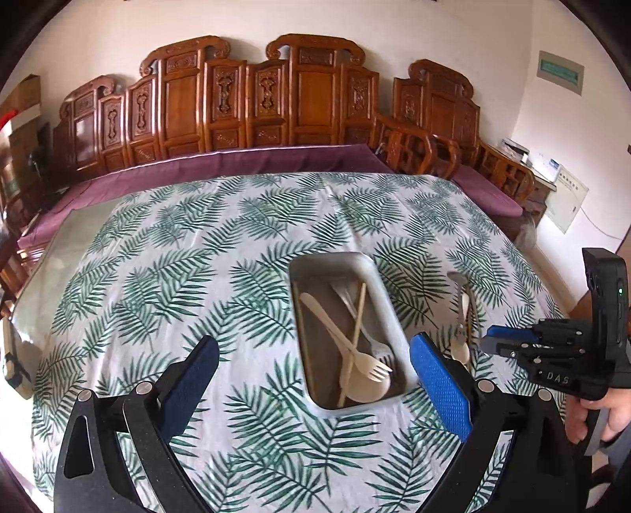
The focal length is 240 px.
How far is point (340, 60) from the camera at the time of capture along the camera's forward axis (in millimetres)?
916

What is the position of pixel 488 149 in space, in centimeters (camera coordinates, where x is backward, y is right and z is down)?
(-114.9, 114.2, -78.4)

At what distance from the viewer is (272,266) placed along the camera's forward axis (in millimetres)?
390

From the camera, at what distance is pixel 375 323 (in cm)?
32.7

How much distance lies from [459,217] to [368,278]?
16.26 inches

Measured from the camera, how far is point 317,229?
1.534 ft

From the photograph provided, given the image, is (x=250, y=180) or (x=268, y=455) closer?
(x=268, y=455)

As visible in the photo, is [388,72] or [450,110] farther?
[450,110]

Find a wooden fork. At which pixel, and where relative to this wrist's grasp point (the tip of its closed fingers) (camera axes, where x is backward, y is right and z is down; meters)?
[323, 316], offset (-0.167, 0.011, 0.024)

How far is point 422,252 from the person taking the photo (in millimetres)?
448

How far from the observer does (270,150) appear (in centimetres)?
105.5

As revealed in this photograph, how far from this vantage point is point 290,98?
3.303ft

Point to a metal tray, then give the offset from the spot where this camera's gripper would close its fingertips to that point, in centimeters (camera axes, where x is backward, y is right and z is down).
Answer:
(300, 276), offset (-22.5, -2.2, -2.3)

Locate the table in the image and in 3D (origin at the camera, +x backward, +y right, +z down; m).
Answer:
(197,245), at (-0.411, -0.217, -0.043)

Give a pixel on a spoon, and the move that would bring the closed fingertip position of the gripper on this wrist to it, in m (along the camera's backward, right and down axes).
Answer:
[365,385], offset (-0.114, 0.056, 0.095)

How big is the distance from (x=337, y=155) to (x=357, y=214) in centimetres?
65.5

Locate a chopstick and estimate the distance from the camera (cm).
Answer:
[355, 332], 29.9 cm

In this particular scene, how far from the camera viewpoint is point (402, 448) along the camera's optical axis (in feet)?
0.684

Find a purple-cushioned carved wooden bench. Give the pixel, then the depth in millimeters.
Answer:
[256,118], 1037 millimeters

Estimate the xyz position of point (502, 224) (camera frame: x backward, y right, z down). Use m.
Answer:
(-0.985, 0.985, -0.233)

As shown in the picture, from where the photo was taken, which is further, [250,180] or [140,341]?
[250,180]

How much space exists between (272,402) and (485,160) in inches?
69.33

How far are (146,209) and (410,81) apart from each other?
4.762 feet
